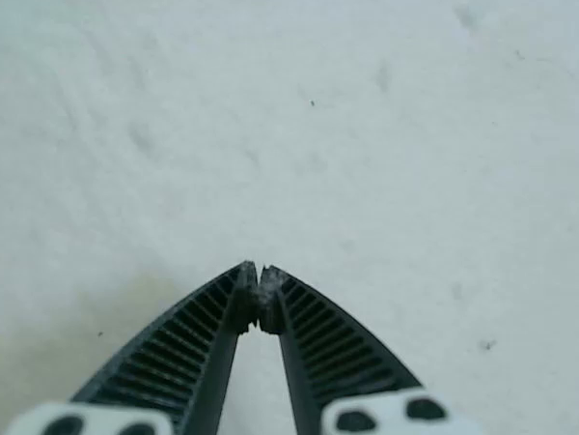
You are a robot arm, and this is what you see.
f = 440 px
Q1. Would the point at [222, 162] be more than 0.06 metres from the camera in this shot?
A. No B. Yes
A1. B

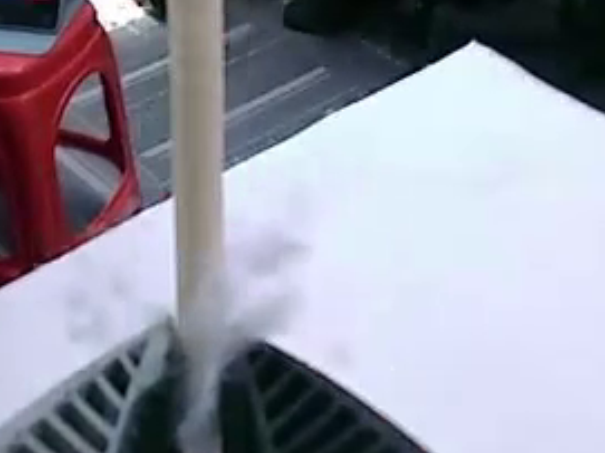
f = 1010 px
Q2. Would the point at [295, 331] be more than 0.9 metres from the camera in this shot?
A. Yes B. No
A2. B

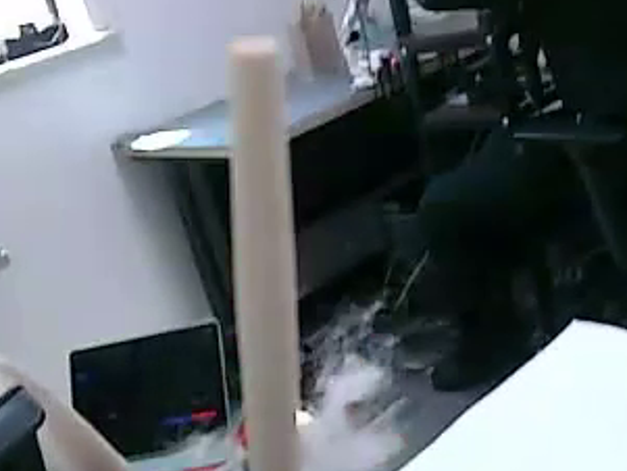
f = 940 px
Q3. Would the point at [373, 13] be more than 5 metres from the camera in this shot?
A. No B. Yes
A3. A

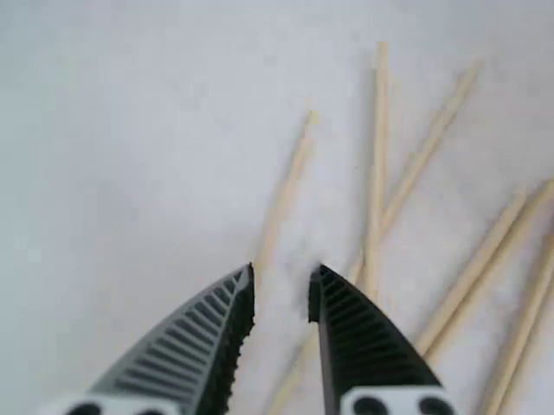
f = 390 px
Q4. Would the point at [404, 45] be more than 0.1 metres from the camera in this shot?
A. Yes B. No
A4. A

